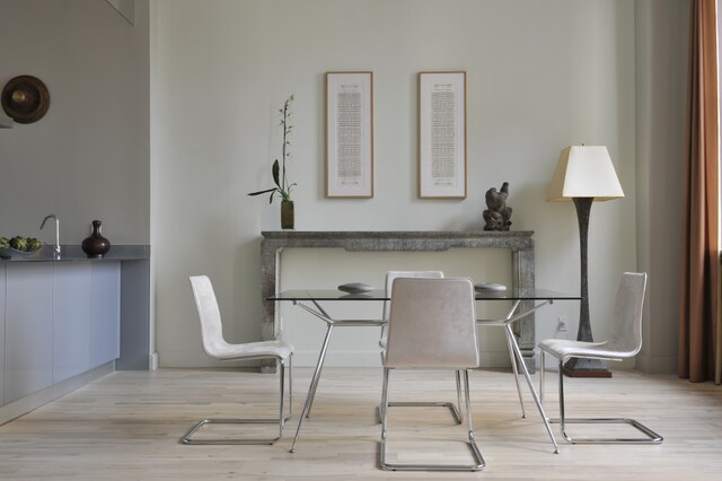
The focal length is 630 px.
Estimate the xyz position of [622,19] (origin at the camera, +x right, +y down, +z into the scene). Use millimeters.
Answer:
(2037, -1720, 4898)

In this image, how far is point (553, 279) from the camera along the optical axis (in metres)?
4.89

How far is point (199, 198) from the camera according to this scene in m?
4.95

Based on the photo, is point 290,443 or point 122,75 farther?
point 122,75

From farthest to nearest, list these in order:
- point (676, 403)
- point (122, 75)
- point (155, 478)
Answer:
point (122, 75) → point (676, 403) → point (155, 478)

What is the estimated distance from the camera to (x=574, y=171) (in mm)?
4406

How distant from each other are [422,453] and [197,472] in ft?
3.18

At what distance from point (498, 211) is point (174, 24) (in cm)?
294

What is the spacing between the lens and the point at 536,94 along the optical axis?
4.93 meters

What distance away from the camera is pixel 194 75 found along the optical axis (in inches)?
196

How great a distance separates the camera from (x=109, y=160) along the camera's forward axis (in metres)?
4.82

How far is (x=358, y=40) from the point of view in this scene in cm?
496

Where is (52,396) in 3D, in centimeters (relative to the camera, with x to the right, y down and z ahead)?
(-185, 94, 376)

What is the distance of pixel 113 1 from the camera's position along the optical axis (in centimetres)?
465

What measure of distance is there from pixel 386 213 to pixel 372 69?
3.77 feet

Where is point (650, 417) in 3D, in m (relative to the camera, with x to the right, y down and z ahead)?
(1.56, 0.95, 3.39)

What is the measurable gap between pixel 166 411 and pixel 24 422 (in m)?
0.71

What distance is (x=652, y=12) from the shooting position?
4.66 m

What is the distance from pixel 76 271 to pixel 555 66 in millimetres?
3797

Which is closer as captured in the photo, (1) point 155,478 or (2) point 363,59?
(1) point 155,478

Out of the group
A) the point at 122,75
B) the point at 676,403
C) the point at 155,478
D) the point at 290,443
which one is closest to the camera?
the point at 155,478

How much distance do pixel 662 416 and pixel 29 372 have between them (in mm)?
3454

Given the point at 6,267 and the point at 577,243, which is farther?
the point at 577,243
